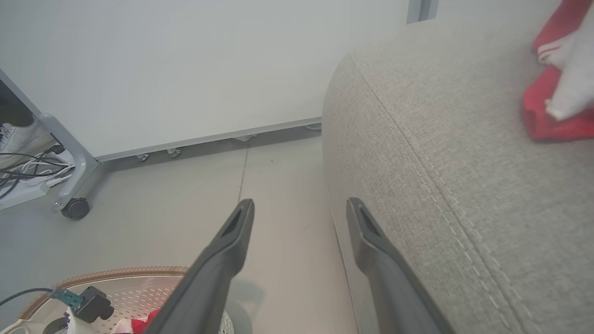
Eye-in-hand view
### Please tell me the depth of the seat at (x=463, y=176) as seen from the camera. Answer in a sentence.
It's about 0.116 metres away.

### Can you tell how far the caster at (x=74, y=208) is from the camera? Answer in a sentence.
It's 0.623 metres away.

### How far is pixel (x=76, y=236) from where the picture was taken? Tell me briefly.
Looks like 0.598 metres.

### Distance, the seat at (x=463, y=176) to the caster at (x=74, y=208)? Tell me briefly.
About 0.881 metres, straight-line.

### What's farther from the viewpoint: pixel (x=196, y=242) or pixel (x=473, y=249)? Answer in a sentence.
Pixel (x=196, y=242) is deeper.

